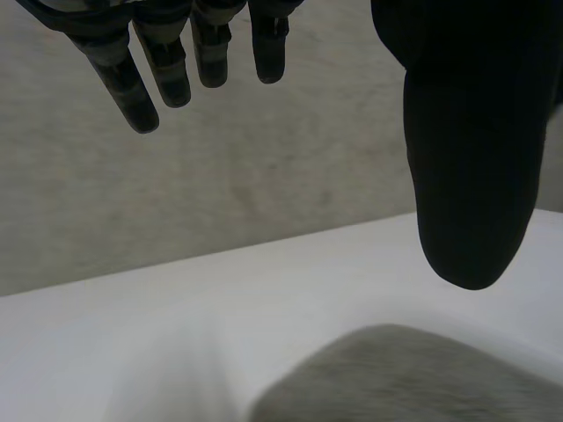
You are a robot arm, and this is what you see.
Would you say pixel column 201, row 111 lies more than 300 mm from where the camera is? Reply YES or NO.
YES.
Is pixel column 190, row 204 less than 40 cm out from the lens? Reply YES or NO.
NO.
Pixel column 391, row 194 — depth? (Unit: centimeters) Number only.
80.9
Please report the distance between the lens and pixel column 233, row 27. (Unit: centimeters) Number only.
62.4
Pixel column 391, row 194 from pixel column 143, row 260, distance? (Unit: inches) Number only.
21.9
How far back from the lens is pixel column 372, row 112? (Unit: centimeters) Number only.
75.2
